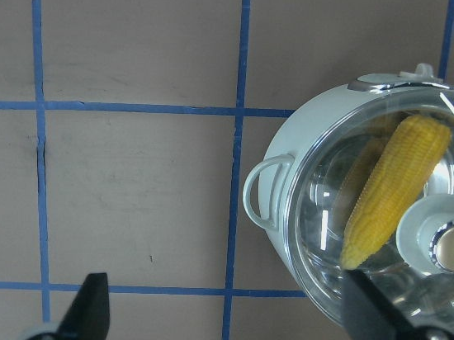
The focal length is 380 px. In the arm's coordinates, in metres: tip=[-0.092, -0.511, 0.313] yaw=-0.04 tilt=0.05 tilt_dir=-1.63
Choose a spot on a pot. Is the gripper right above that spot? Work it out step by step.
Pot: at (288, 159)
Going straight down, the gripper lands at: (202, 150)
Gap right in the picture: about 0.076 m
Gap up in the picture: about 0.011 m (measured in the arm's xy plane; from this camera angle, the point appears below the landing spot)
Picture right, in the arm's axes = (cos(yaw), sin(yaw)) = (cos(-0.04), sin(-0.04)) = (0.999, -0.040)
Picture up, in the arm's axes = (-sin(yaw), cos(yaw)) = (0.040, 0.999)
Move = gap right * picture right + gap up * picture up = 0.076 * (0.999, -0.040) + 0.011 * (0.040, 0.999) = (0.076, 0.008) m
Target = tip + move = (-0.092, -0.511) + (0.076, 0.008) = (-0.016, -0.503) m
Length of the move = sqrt(0.076^2 + 0.008^2) = 0.076 m
Lined up (within 0.02 m)? 0.076 >= 0.02, so no
